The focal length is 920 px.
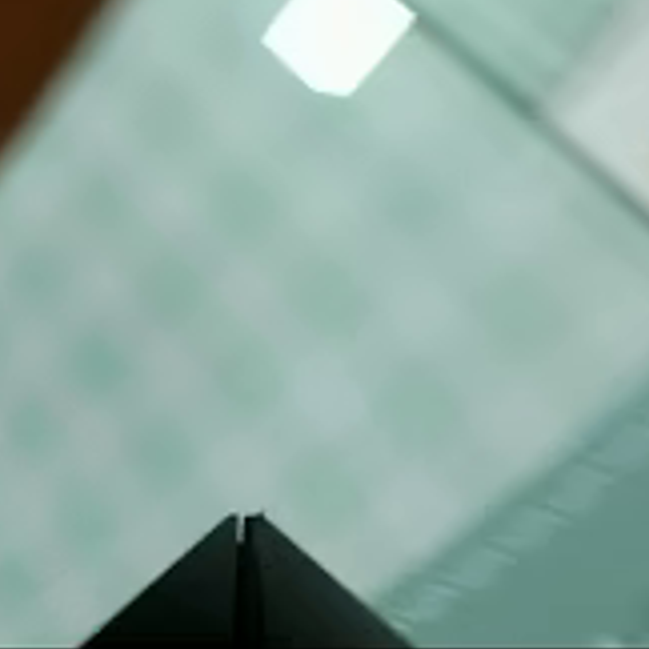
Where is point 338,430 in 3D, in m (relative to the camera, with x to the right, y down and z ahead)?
(0.008, 0.062, 0.540)

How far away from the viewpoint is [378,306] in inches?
21.43

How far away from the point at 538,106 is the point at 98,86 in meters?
0.304

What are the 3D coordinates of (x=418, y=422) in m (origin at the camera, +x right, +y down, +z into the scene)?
(0.053, 0.056, 0.526)

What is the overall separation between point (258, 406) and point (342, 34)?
0.242m

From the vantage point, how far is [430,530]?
0.511 meters

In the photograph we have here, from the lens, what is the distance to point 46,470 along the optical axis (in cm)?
59.8

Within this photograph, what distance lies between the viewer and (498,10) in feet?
1.851

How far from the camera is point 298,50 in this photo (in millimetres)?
601

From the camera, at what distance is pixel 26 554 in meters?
0.593

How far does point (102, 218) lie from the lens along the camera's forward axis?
608 millimetres

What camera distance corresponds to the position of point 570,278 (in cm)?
51.5

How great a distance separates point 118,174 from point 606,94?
0.304 meters

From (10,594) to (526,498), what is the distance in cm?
34.2

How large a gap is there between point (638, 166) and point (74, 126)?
36.7cm

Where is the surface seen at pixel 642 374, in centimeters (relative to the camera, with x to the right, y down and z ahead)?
(16.3, 2.6, 49.2)

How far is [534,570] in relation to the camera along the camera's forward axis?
488mm

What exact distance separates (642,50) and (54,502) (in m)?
0.447
